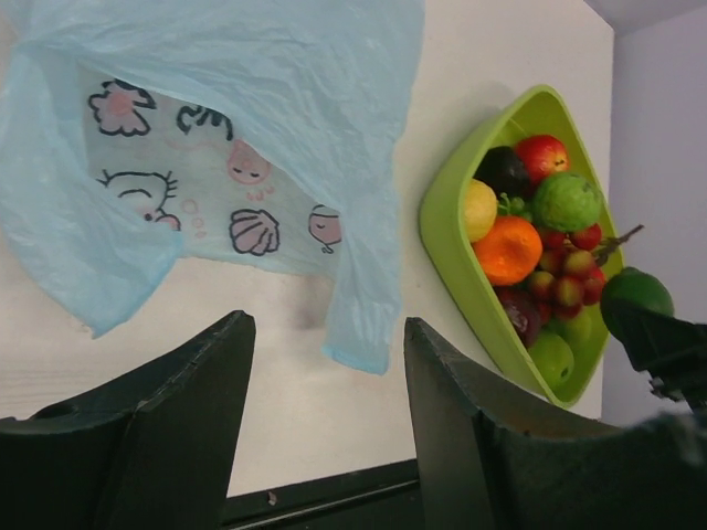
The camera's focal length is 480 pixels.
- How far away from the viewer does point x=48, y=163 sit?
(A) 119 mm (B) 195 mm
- (B) 195 mm
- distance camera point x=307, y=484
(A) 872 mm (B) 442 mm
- (B) 442 mm
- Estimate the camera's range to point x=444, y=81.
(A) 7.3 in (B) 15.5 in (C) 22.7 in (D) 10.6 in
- (C) 22.7 in
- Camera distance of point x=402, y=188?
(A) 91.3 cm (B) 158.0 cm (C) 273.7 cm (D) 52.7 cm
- (D) 52.7 cm
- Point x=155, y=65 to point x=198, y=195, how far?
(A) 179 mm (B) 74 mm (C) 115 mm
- (A) 179 mm
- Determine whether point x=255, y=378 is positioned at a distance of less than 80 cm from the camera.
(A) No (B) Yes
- (B) Yes
